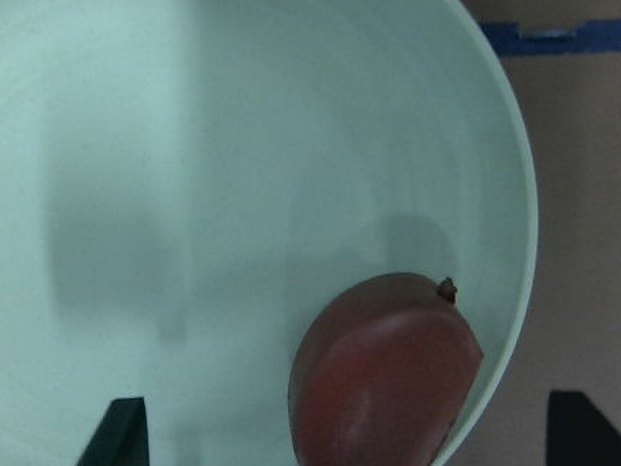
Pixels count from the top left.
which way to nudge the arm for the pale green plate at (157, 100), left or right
Left.
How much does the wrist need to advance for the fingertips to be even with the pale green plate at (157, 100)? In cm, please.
2.2cm.
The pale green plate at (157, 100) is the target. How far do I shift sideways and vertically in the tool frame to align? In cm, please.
4.8cm to the left / 7.6cm up.
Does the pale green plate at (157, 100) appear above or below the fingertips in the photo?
Above.
